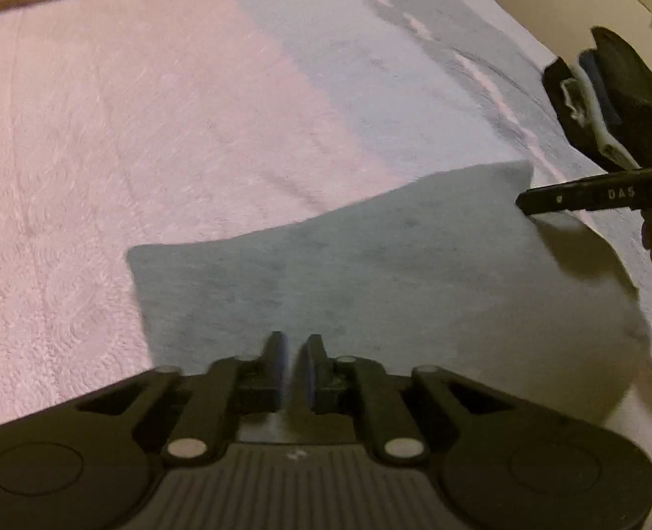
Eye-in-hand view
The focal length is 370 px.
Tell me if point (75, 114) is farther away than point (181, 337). Yep.
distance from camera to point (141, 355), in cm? 13 cm from the camera.
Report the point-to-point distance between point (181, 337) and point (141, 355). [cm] Estimated: 2 cm.
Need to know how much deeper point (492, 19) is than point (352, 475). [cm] About 53 cm.
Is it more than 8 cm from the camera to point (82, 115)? Yep.
